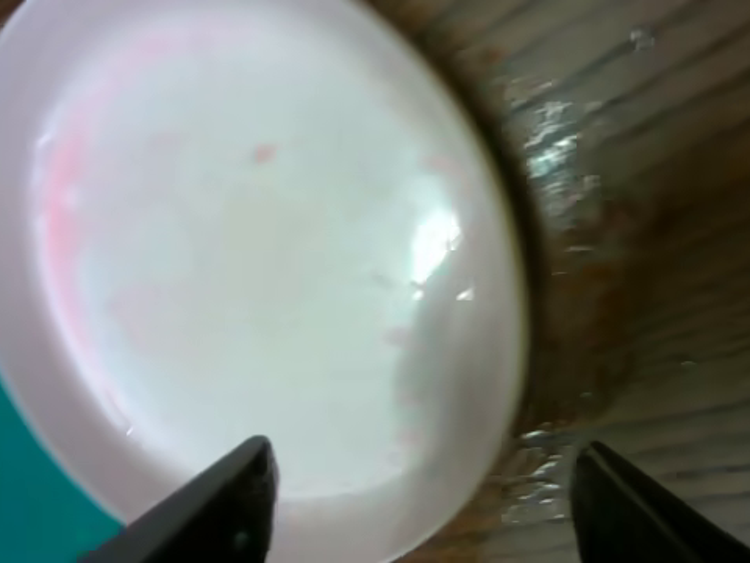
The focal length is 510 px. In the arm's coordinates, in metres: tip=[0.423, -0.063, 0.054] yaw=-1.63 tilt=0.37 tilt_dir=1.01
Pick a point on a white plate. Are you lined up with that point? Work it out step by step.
White plate: pixel (241, 257)
Spot straight below the gripper: (479, 365)
Error right in the image ~ -0.078 m
Error up in the image ~ 0.024 m
Image right, in the arm's axes = (cos(yaw), sin(yaw)) = (cos(-1.63), sin(-1.63)) = (-0.059, -0.998)
Image up, in the arm's axes = (-sin(yaw), cos(yaw)) = (0.998, -0.059)
Move = error right * image right + error up * image up = -0.078 * (-0.059, -0.998) + 0.024 * (0.998, -0.059) = (0.029, 0.076) m
New position = tip + move = (0.423, -0.063) + (0.029, 0.076) = (0.452, 0.013) m
Length of the move = sqrt(0.029**2 + 0.076**2) = 0.081 m
Lined up (within 0.02 m)? 0.081 >= 0.02, so no
